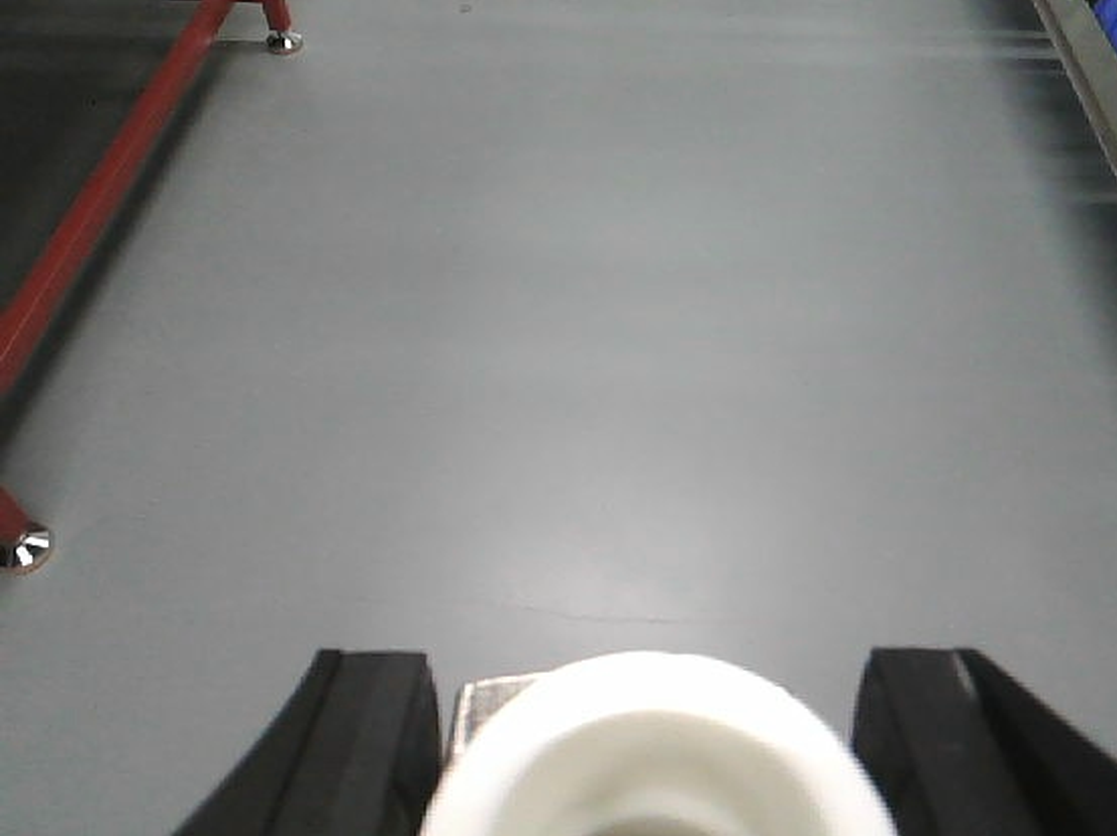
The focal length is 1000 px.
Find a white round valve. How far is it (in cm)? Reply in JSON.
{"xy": [653, 810], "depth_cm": 11.8}
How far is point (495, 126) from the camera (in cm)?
195.1
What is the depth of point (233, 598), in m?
1.348
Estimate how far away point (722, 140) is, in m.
1.923
